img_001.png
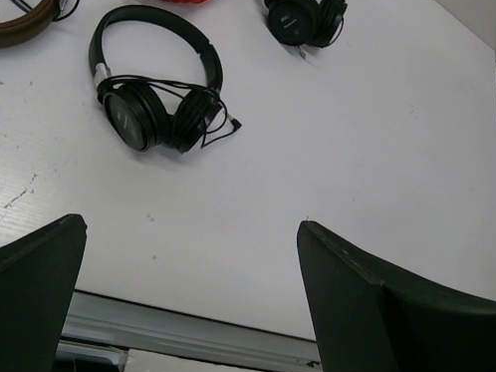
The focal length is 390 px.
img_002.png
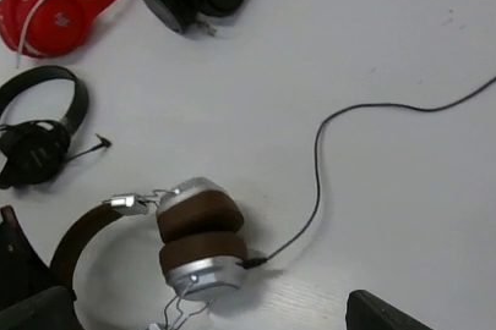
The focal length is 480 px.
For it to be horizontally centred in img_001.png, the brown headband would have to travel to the right.
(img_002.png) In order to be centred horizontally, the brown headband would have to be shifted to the right.
